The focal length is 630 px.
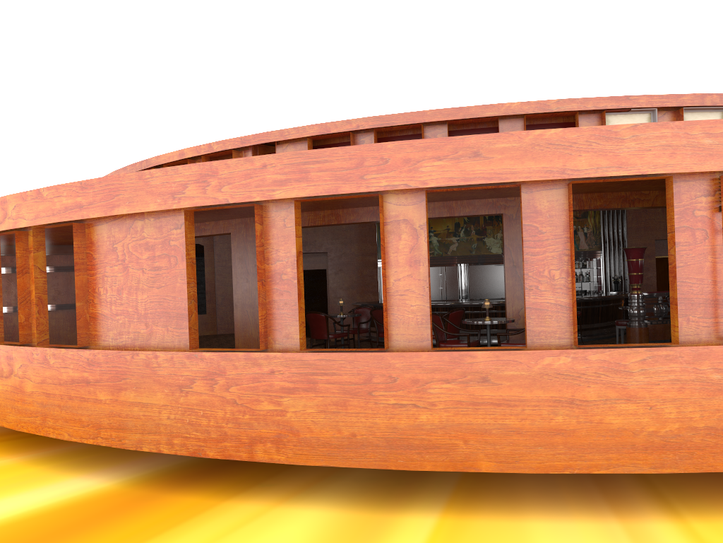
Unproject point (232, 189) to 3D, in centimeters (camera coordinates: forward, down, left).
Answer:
(614, -89, 126)

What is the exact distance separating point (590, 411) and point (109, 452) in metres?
6.20

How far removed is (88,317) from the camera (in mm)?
7344

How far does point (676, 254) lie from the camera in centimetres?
549

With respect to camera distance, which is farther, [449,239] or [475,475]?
[449,239]

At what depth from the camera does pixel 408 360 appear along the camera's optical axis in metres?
5.63

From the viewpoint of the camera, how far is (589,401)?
5.36 meters

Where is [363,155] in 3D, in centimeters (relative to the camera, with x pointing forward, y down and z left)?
(572, -114, -2)

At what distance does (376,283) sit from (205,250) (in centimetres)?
473

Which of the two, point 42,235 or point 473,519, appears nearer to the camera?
point 473,519

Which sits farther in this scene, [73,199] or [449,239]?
[449,239]

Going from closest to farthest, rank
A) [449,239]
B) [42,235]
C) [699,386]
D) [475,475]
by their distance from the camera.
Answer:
[699,386] < [475,475] < [42,235] < [449,239]

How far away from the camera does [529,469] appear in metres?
5.42

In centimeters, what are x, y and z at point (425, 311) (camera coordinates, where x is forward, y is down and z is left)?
(581, 29, -59)

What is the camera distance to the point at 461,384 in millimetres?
5534

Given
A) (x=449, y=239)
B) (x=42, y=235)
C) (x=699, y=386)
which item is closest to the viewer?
(x=699, y=386)

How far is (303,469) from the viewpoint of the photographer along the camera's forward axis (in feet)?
23.8

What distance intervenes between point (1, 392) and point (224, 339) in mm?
6504

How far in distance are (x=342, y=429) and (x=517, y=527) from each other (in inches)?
68.5

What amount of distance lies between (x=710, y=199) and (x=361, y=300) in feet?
40.3

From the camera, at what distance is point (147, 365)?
6.60 meters

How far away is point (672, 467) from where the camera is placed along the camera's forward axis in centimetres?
528

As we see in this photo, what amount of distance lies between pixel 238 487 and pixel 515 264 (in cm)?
429
